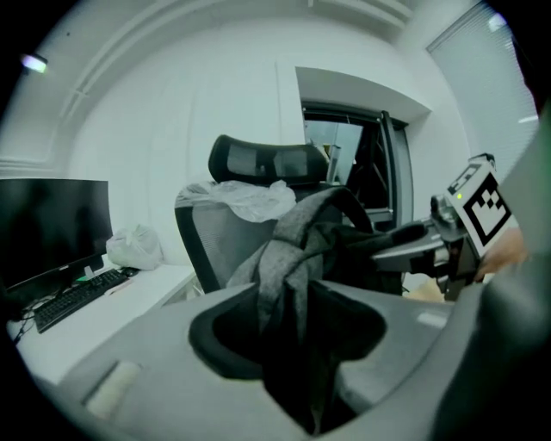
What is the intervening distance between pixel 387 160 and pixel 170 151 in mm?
1426

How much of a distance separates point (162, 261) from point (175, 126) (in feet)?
2.420

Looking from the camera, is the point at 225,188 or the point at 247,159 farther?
the point at 247,159

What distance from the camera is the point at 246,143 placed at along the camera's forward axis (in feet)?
1.191

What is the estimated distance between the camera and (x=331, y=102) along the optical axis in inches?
28.34

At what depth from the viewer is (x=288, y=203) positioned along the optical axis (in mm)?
357

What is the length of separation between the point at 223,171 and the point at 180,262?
1.940ft

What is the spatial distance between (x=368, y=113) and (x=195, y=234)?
1.322 metres

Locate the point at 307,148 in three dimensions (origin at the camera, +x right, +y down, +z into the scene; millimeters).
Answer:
(93, -237, 402)

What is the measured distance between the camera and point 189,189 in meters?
0.265

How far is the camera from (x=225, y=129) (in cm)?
50.2

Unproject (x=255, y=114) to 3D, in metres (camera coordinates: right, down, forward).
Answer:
(-0.112, -0.472, 0.493)

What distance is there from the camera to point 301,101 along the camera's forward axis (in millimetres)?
712

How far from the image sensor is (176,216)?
0.252 meters

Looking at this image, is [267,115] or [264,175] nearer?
[264,175]

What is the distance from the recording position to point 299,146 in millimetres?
418

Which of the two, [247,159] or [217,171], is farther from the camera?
[247,159]

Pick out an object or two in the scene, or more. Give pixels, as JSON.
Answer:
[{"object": "grey strap", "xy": [289, 250]}]
